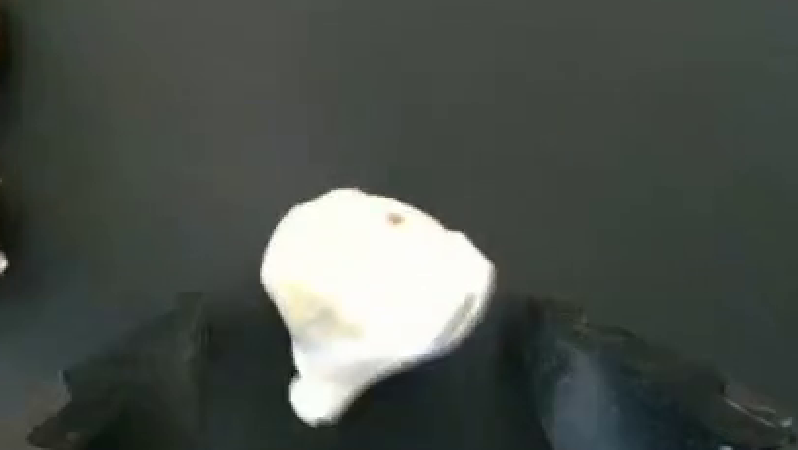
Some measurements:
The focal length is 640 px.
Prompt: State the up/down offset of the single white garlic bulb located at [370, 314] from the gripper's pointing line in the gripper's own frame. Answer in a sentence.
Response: You need 0.010 m up.

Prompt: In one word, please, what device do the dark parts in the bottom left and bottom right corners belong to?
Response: Gripper

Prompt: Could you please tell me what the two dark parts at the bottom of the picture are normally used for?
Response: They are normally used for grasping and holding objects.

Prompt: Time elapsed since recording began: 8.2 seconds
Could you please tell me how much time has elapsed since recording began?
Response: 8.2 seconds have elapsed since recording began.

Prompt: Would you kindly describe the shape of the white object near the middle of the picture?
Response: It is rounded and tapers to a narrow neck at its lower end.

